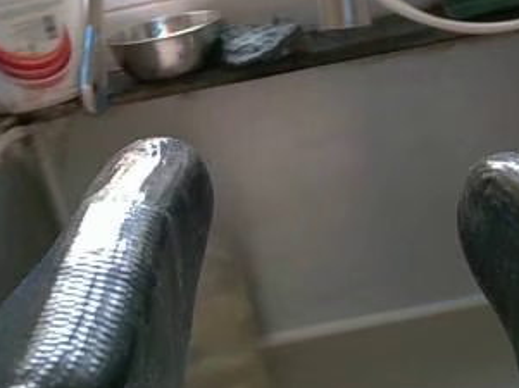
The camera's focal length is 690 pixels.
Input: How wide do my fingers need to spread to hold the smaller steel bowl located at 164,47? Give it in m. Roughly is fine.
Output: 0.08 meters
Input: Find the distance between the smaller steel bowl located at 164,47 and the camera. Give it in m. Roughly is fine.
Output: 0.48 meters
